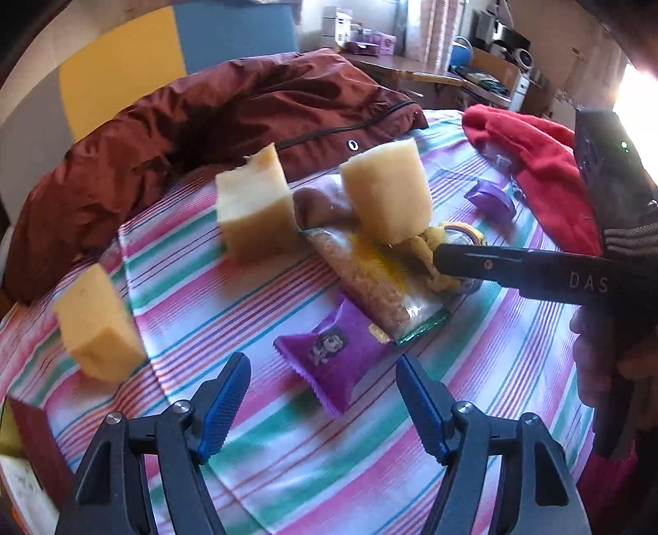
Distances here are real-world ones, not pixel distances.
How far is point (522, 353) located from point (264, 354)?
202mm

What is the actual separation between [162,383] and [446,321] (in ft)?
0.67

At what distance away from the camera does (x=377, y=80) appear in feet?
2.03

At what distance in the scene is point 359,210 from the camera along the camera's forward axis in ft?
0.53

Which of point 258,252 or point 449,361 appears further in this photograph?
point 258,252

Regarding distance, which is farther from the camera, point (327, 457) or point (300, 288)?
point (300, 288)

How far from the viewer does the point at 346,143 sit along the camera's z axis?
253 millimetres

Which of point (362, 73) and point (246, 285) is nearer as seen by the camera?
point (246, 285)

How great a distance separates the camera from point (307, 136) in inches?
9.22

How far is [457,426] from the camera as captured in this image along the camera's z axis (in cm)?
6.5

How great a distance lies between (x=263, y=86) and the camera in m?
0.22

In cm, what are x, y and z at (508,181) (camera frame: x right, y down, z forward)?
(28.4, -16.3, 28.6)

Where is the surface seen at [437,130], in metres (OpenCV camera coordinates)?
(0.197, -0.270, 0.341)

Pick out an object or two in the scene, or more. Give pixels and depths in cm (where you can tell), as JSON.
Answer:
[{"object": "purple packet", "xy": [333, 354], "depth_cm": 13.0}, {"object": "clear snack bag", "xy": [378, 284]}, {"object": "striped cloth", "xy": [287, 460], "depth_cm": 12.0}, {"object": "sponge", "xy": [386, 191], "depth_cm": 14.0}]

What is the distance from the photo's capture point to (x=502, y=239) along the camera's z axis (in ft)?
0.72

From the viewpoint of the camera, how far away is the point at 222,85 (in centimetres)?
19.4

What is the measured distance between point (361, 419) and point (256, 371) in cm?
7.1

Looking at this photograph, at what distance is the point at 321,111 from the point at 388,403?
0.29 m
